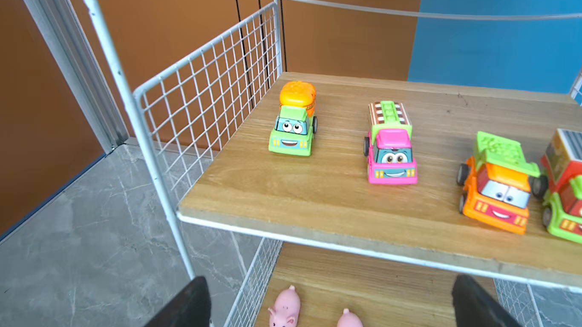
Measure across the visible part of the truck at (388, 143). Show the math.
True size ≈ 5.6 cm
Opposite edges: (383, 100), (393, 184)
Size in the image = sqrt((393 - 383)^2 + (184 - 100)^2) = 85 px
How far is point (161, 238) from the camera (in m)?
0.438
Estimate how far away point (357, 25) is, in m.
0.433
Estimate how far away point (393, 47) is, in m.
0.439
